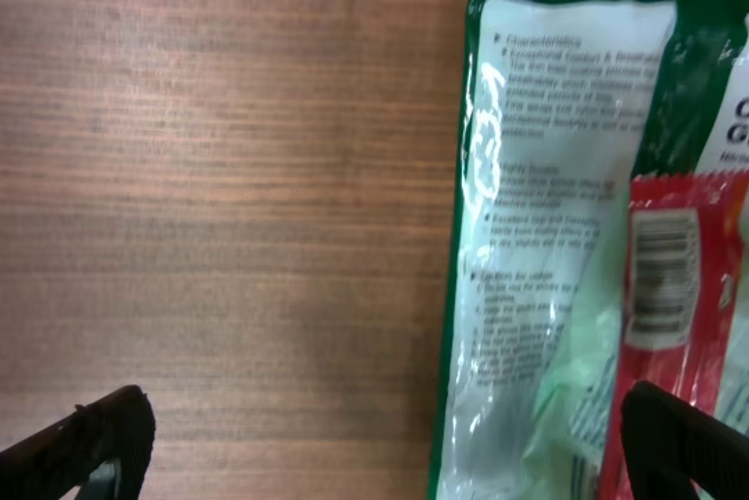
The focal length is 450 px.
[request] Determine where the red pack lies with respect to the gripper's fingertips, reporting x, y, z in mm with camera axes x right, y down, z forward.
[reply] 66, -35, 3
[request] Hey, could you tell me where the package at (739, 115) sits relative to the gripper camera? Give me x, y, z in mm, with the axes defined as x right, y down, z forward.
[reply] 100, -39, 127
